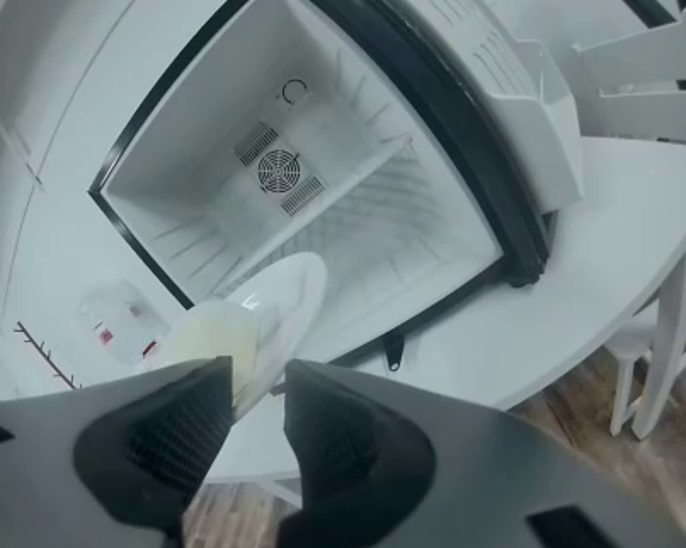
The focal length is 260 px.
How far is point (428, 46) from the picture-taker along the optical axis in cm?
18.0

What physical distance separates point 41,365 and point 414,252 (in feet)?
9.554

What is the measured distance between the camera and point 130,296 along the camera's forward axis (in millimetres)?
1047

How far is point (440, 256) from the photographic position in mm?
379

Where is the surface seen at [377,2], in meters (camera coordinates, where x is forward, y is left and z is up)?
(0.161, -0.050, 0.231)

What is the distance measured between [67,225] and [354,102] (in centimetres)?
160.1

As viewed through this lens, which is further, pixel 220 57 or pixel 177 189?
pixel 177 189

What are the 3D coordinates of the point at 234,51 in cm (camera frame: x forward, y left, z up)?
(22.3, 11.5, 27.1)

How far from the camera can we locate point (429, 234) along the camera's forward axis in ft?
1.452

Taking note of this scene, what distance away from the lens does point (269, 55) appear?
28.6 centimetres

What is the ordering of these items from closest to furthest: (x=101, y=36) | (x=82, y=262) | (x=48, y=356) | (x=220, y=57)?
(x=220, y=57) < (x=101, y=36) < (x=82, y=262) < (x=48, y=356)

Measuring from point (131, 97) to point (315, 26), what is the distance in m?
1.039

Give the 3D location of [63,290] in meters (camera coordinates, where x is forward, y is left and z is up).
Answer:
(1.040, 1.740, -0.188)

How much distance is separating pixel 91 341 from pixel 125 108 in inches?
60.63

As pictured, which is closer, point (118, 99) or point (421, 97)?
point (421, 97)

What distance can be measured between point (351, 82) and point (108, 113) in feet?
3.842

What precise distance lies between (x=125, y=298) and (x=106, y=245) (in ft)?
0.980

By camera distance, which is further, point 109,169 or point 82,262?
point 82,262

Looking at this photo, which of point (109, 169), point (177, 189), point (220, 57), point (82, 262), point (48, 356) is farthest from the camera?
point (48, 356)

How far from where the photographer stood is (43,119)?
0.608 metres

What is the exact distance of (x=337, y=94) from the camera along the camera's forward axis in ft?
1.254

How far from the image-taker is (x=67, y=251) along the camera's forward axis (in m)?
0.933

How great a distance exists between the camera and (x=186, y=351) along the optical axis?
0.134 m
